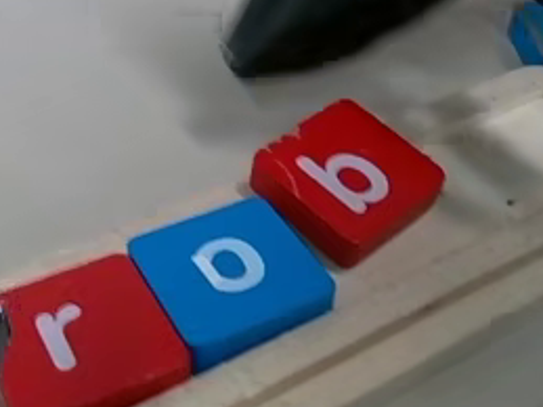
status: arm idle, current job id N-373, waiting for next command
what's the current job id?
it's N-373
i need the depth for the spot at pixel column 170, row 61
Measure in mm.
225 millimetres
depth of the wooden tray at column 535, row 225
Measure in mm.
178 millimetres
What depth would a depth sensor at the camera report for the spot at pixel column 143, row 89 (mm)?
214 millimetres
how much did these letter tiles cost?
i can't tell the price of the tiles from a photo.
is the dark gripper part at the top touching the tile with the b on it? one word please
no
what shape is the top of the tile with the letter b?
it's roughly square.
